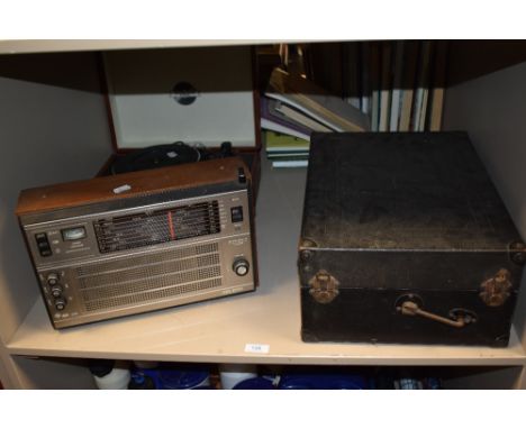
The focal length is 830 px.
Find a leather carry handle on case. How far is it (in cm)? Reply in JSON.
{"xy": [453, 322], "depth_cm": 124.5}
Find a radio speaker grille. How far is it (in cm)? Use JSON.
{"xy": [150, 277], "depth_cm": 132.2}
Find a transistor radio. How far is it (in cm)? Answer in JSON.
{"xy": [141, 240], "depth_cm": 128.4}
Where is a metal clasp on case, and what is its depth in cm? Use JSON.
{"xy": [496, 289], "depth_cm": 122.2}
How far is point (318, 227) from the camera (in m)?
1.272
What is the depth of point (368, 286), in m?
1.254
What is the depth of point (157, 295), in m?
1.345
